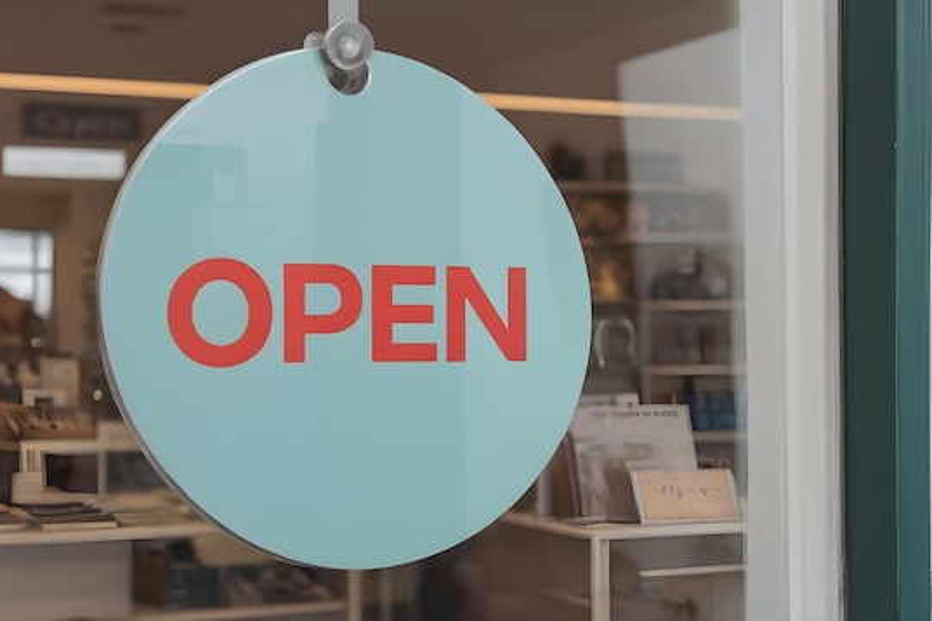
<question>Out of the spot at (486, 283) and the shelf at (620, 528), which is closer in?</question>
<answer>The spot at (486, 283).</answer>
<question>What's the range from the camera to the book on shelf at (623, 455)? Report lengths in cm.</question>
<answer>435.7cm.</answer>
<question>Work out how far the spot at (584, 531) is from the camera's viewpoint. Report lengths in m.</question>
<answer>4.420m.</answer>
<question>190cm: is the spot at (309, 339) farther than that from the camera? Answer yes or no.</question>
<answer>Yes.</answer>
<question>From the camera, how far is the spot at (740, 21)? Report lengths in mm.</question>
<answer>4165mm.</answer>
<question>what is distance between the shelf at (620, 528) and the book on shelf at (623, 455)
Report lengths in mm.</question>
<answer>158mm.</answer>
